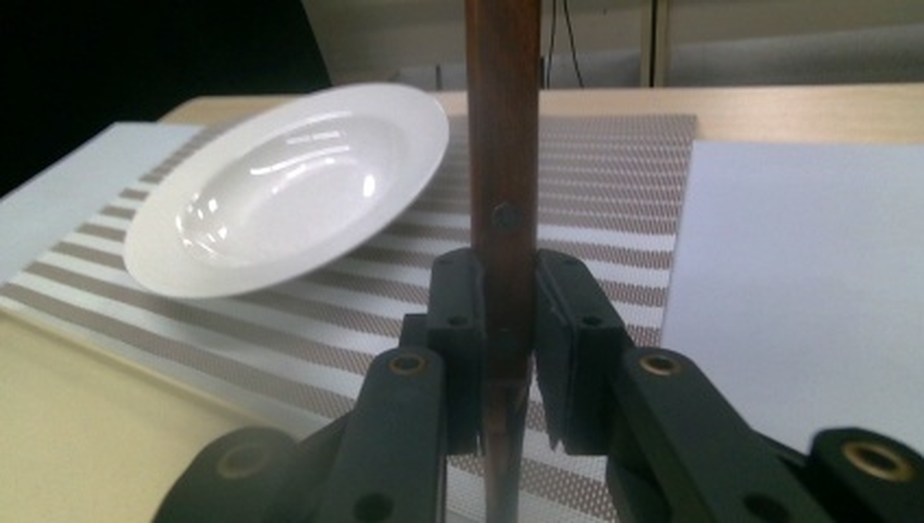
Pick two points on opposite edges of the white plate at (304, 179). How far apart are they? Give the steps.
True span ≈ 20.0 cm
Edges: (129, 271), (443, 114)
Span in the image = sqrt((443 - 129)^2 + (271 - 114)^2) = 351 px
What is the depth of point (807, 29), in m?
1.094
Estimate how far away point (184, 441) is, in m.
0.207
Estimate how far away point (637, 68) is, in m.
1.349
